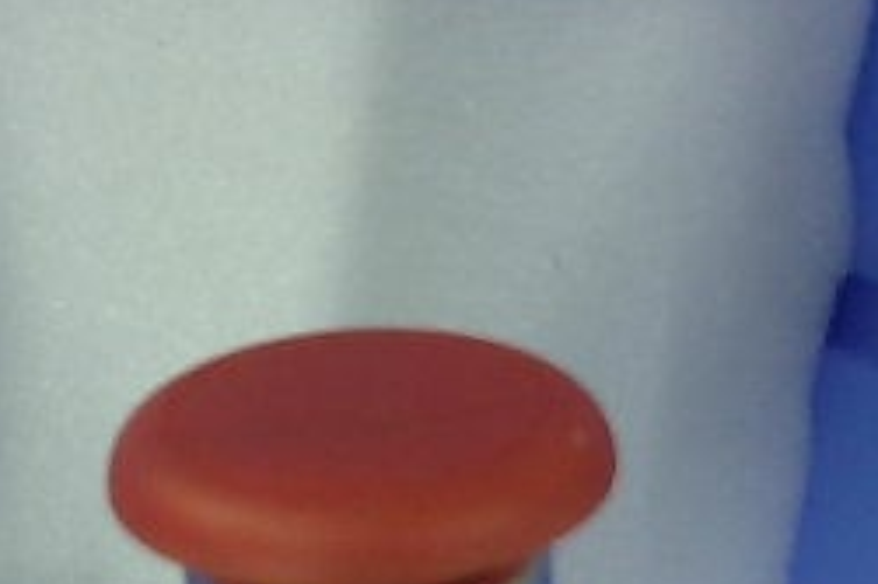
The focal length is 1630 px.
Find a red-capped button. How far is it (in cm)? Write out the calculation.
Pixel: (358, 501)
Edge pixels: (110, 479), (613, 479)
Size in the image = 613 − 110 = 503 px
Real size ≈ 4.5 cm
Depth = focal length × real size ÷ size in the image = 1630 × 4.5 ÷ 503 = 14.6 cm
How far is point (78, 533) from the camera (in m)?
0.240
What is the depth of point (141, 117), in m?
0.226
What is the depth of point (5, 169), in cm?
22.6
